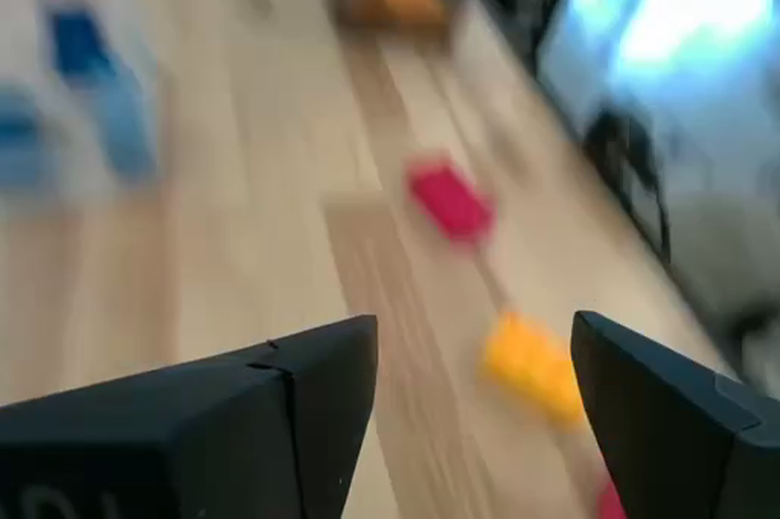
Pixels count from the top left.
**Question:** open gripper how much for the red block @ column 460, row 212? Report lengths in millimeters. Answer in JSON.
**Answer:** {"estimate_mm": 36}

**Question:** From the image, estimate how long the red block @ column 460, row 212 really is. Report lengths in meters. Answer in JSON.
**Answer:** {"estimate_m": 0.073}

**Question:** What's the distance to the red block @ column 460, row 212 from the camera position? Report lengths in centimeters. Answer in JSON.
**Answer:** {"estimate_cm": 34.1}

